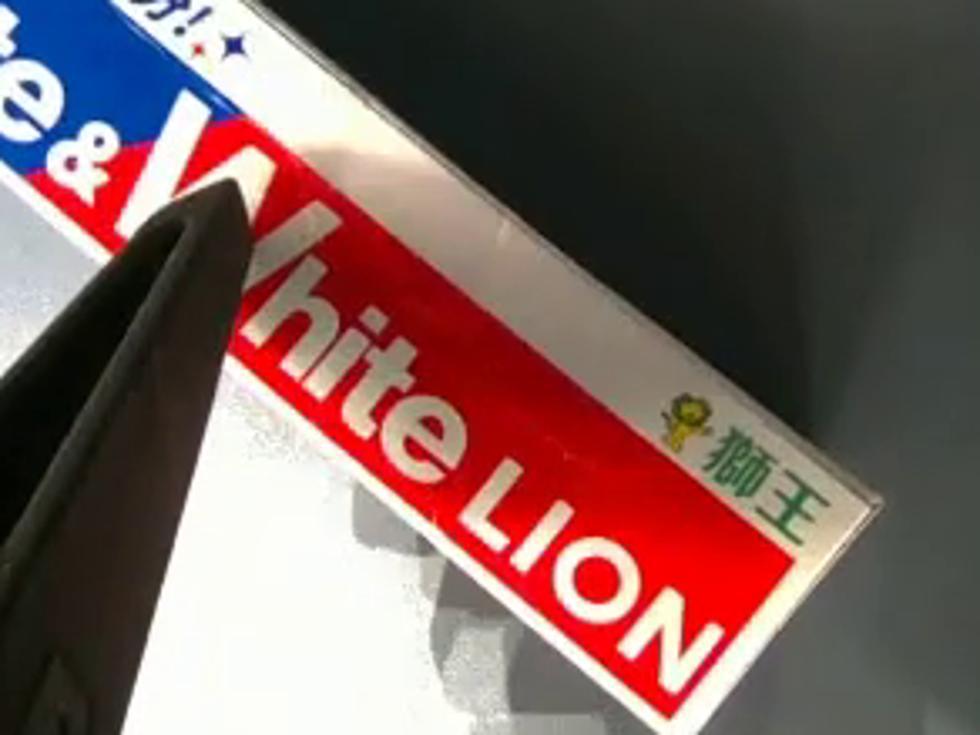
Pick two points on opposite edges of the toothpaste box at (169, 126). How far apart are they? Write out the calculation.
Physical size: about 3.6 cm
Endpoints: (75, 243), (263, 11)
Size in pixels = sqrt((263 - 75)^2 + (243 - 11)^2) = 299 px
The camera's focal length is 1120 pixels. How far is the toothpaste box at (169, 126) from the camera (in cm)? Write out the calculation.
Distance from the camera = focal length * physical size / size in pixels = 1120 * 3.6 / 299 = 13.5 cm
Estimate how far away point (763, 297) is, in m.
0.179
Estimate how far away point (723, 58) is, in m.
0.186
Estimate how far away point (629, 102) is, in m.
0.185
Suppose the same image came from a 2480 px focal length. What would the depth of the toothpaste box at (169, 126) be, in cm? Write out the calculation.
Distance from the camera = focal length * physical size / size in pixels = 2480 * 3.6 / 299 = 29.9 cm
